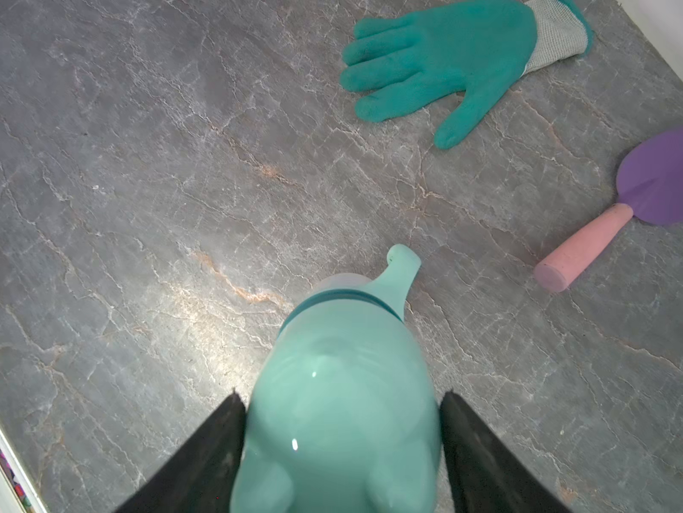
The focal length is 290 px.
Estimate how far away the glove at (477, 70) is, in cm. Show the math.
Physical size ≈ 19.9 cm
Opposite edges: (358, 91), (571, 55)
Apparent size = √((571 − 358)² + (91 − 55)²) = 216 px
Distance = focal length × physical size ÷ apparent size = 290 × 19.9 ÷ 216 = 26.7 cm
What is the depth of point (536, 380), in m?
0.26
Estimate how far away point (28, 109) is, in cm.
29.3
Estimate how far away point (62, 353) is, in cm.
27.7
